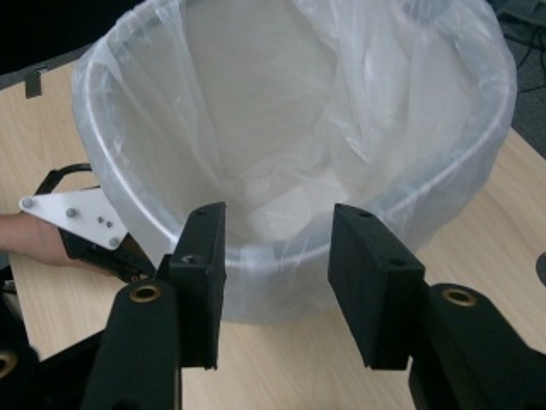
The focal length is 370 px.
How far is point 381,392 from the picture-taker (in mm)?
349

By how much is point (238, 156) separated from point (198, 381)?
22.3 centimetres

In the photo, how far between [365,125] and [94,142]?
0.673 ft

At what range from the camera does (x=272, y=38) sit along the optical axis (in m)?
0.29

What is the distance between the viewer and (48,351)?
35.3 cm

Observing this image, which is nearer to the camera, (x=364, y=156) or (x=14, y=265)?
(x=364, y=156)

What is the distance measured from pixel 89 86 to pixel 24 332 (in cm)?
39.1

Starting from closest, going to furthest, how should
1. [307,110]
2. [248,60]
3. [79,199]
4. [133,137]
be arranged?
[133,137] → [79,199] → [248,60] → [307,110]

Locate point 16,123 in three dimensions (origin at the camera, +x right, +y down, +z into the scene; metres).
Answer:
(-0.343, -0.109, 0.466)

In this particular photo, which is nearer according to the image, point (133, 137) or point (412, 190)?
point (412, 190)

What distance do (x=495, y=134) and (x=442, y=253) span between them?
253 mm

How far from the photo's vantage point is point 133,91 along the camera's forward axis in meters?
0.22

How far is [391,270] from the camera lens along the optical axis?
0.07 m

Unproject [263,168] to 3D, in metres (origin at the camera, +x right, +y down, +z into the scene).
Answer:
(-0.011, -0.040, 0.401)

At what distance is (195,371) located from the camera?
0.35 m

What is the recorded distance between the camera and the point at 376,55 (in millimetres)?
259

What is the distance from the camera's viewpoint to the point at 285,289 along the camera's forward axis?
16.1 cm

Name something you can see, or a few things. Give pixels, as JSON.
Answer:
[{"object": "clear plastic bag", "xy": [282, 110]}]
